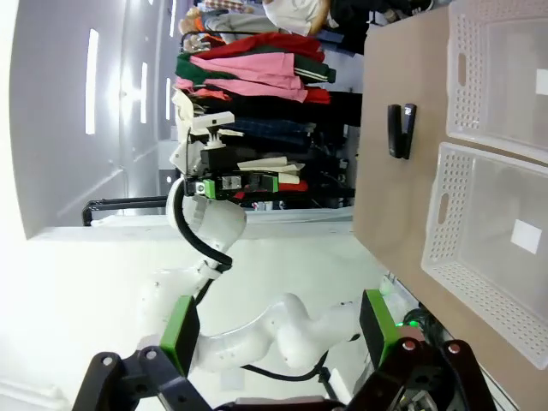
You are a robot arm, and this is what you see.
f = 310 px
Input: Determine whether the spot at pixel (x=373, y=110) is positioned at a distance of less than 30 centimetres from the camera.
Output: Nope
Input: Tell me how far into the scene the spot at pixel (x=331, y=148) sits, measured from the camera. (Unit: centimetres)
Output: I'd say 329.5 centimetres.
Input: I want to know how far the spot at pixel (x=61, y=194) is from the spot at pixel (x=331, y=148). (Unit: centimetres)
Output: 270.3 centimetres or so.
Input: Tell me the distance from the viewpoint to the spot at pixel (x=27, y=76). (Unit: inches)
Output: It's roughly 58.8 inches from the lens.
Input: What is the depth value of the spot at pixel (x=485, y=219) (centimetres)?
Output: Estimated at 41.2 centimetres.
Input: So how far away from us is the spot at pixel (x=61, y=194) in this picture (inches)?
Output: 85.6 inches or so.
